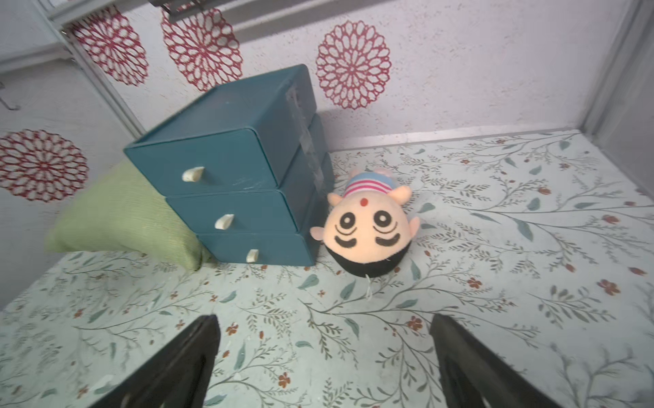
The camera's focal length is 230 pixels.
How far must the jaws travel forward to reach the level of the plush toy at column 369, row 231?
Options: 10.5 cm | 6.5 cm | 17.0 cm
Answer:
17.0 cm
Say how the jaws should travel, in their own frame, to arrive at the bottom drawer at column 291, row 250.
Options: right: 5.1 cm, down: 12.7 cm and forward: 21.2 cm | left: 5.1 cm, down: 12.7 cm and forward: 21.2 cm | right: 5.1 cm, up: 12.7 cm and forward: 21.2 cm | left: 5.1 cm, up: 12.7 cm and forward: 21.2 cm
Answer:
left: 5.1 cm, down: 12.7 cm and forward: 21.2 cm
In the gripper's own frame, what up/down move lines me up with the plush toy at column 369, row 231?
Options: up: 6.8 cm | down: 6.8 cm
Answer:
down: 6.8 cm
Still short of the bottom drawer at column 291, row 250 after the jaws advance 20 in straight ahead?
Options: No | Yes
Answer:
No
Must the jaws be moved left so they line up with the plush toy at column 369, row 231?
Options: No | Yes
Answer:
No
